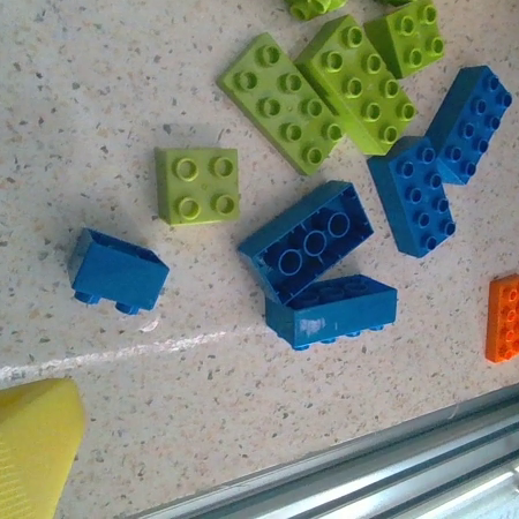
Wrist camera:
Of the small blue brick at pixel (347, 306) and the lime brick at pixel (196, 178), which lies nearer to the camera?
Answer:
The lime brick.
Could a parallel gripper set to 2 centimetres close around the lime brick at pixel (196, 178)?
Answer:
No.
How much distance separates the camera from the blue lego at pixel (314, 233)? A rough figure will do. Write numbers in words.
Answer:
Twenty-two centimetres.
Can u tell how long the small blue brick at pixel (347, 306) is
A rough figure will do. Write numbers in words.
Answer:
Seven centimetres.
